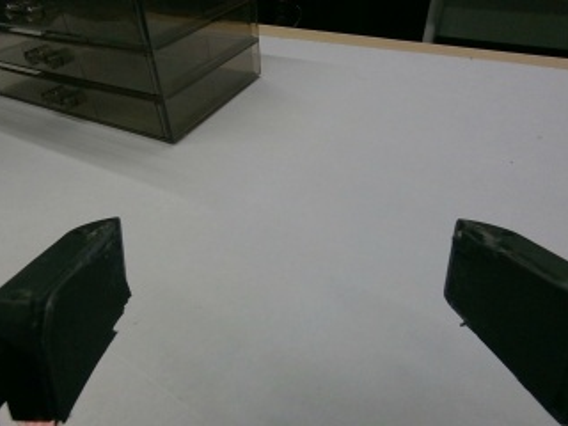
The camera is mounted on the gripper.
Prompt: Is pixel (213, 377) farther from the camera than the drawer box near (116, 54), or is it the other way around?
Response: drawer box near (116, 54)

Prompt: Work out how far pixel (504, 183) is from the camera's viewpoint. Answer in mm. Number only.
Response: 238

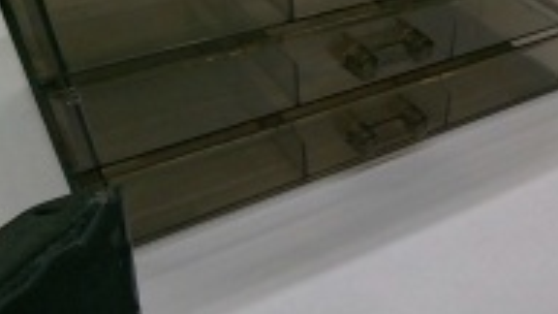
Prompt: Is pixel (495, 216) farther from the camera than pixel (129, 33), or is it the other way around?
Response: pixel (495, 216)

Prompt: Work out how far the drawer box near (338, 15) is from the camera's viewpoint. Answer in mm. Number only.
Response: 222

